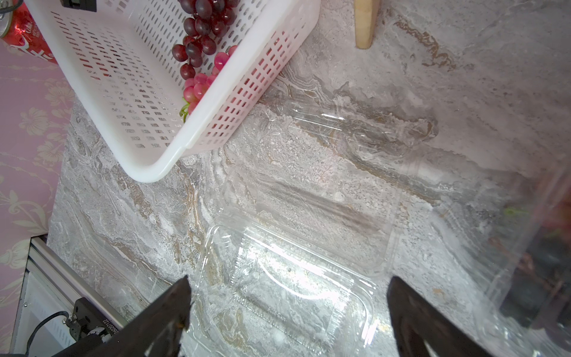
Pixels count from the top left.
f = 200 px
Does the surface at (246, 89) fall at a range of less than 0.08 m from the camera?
No.
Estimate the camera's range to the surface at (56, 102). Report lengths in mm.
Roughly 423 mm.
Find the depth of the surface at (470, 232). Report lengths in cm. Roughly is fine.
About 18 cm.
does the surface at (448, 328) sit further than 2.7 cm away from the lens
Yes.
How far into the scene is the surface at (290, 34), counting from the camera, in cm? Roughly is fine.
19 cm from the camera.
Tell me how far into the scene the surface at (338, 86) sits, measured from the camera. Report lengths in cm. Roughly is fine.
Close to 22 cm.
